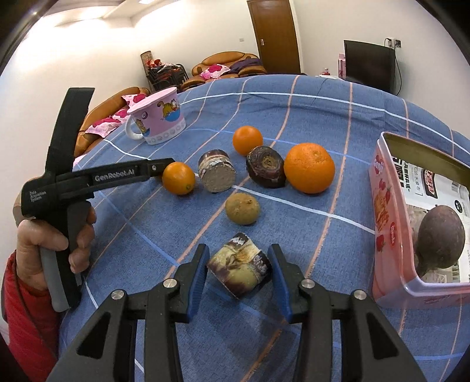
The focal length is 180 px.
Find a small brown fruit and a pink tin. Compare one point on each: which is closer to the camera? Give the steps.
Small brown fruit: pixel (242, 208), depth: about 13.5 cm
Pink tin: pixel (385, 206), depth: about 10.3 cm
Depths: 10.3 < 13.5
Answer: pink tin
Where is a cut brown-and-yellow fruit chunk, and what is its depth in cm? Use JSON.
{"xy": [239, 272], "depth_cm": 9.3}
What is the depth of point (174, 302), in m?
0.066
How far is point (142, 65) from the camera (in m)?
2.906
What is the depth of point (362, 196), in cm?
14.0
